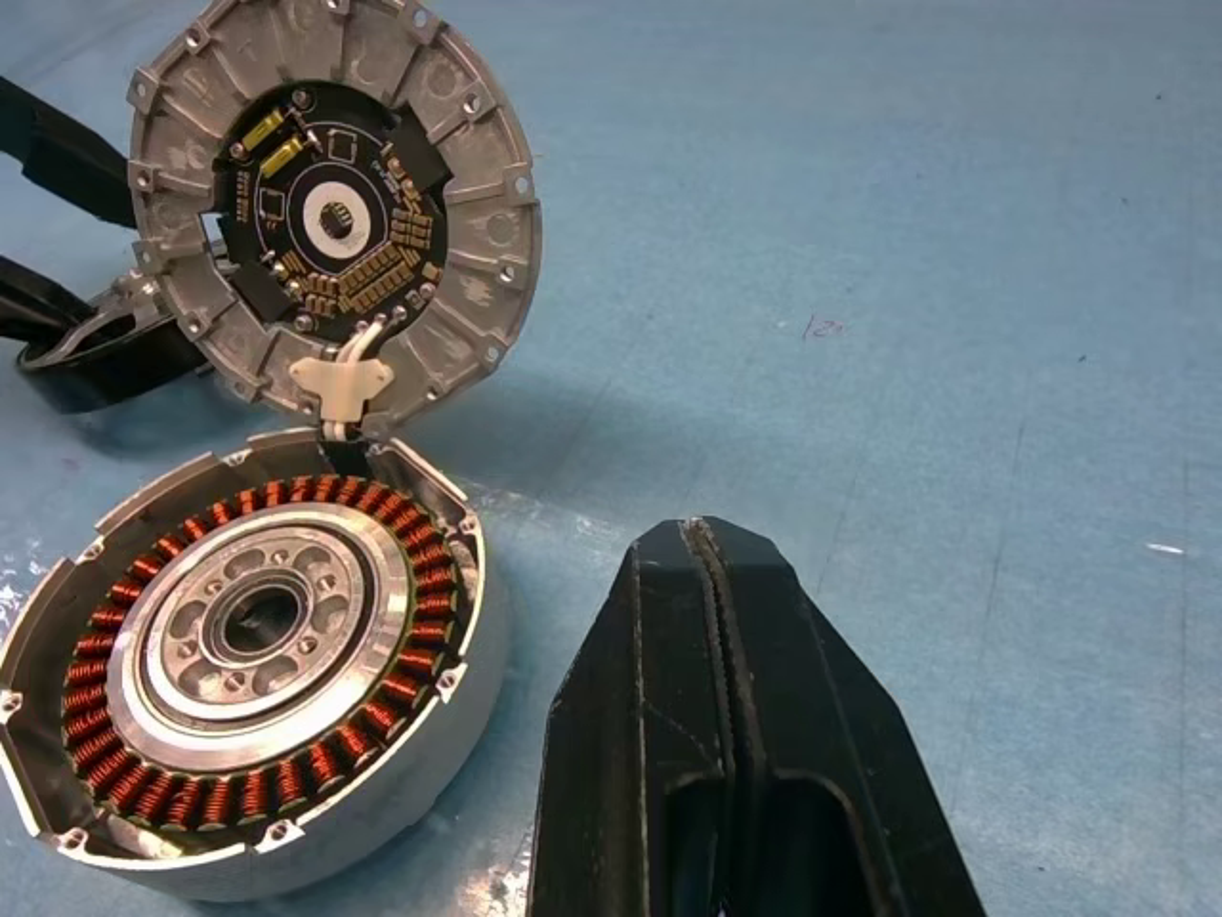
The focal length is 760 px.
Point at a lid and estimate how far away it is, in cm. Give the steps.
Position in the image: (340, 134)
Edge pixels: (138, 218), (539, 218)
Size in the image = 539 - 138 = 401 px
Real size ≈ 8.6 cm
Distance = focal length * real size / size in the image = 760 * 8.6 / 401 = 16.3 cm
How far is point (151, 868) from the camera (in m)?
0.116
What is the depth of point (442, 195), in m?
0.160
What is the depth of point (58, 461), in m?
0.218
